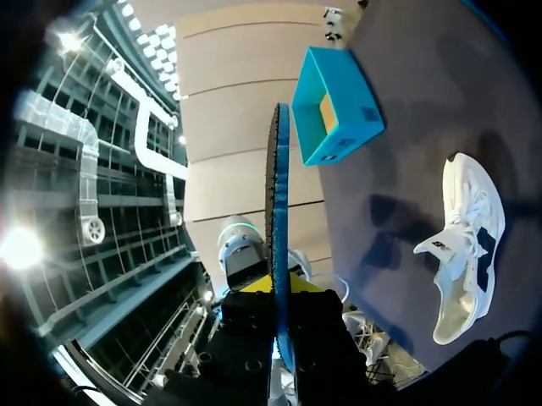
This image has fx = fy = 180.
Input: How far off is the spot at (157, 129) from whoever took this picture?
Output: 4.73 m
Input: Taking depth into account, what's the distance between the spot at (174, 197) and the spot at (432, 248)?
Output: 7.10 m
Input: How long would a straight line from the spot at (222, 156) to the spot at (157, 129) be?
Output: 5.29 m
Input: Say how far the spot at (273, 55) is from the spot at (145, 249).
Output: 6.34 m
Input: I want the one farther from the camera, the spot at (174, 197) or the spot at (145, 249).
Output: the spot at (174, 197)
